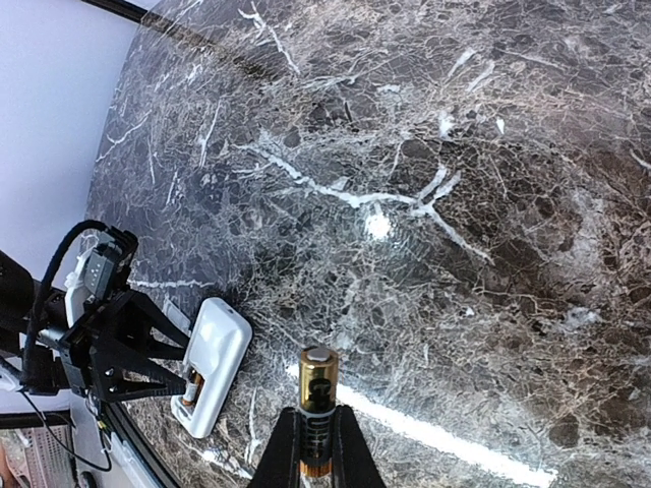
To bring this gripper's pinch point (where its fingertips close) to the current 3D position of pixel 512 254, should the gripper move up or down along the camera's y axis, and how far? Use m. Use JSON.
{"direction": "up", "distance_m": 0.047}

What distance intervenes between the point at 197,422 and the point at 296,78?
29.7 centimetres

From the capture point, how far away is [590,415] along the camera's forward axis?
0.111 metres

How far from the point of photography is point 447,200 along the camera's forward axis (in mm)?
171

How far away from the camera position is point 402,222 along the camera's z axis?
186 mm

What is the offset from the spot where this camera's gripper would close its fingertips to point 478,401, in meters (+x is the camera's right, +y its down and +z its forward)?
(0.080, 0.025, 0.054)

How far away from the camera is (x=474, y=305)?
156mm

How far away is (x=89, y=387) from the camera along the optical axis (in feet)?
0.767

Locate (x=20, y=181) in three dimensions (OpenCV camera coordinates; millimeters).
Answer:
(-616, -132, 539)

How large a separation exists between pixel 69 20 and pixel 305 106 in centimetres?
73.8

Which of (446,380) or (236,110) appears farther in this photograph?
(236,110)

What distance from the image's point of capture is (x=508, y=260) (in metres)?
0.148

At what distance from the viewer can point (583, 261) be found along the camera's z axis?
124 mm

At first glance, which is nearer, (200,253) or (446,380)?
(446,380)

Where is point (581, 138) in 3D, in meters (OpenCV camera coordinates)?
(0.126, -0.050, 0.127)

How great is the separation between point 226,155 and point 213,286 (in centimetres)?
11.6

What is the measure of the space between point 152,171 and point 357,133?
304 millimetres

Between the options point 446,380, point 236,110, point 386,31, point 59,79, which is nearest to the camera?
point 446,380

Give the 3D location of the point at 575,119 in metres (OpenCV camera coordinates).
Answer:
(0.126, -0.061, 0.129)

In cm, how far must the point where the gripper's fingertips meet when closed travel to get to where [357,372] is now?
10.5

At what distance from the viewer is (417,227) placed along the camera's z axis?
180 millimetres

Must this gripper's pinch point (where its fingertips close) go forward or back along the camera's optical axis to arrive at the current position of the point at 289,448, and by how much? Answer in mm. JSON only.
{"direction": "back", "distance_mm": 24}

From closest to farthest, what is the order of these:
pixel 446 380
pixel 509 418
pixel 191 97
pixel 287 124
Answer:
pixel 509 418 < pixel 446 380 < pixel 287 124 < pixel 191 97

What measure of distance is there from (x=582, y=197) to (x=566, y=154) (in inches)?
0.89

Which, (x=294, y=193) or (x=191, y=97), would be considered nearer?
(x=294, y=193)

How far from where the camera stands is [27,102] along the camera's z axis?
0.518m

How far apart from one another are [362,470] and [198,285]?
26.9 centimetres
